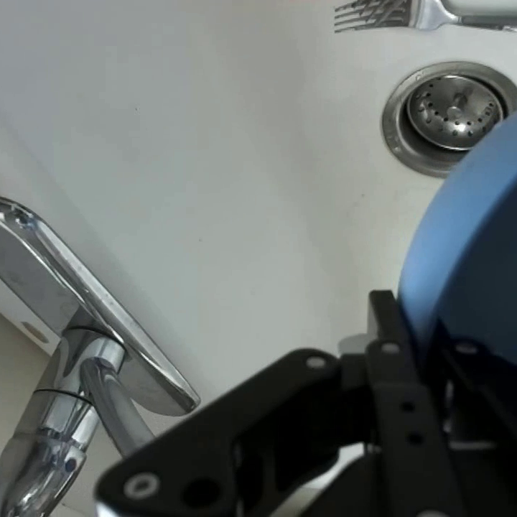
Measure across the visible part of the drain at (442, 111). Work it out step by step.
True size ≈ 11.2 cm
Endpoints: (395, 155), (489, 68)
Size in the image = √((489 − 395)² + (155 − 68)²) = 128 px
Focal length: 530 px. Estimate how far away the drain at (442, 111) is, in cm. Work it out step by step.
Depth = focal length × true size ÷ size in the image = 530 × 11.2 ÷ 128 = 46.4 cm
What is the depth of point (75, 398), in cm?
34.1
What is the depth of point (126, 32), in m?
0.317
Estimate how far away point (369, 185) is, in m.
0.514
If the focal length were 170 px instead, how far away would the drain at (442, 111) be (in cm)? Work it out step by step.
Depth = focal length × true size ÷ size in the image = 170 × 11.2 ÷ 128 = 14.9 cm
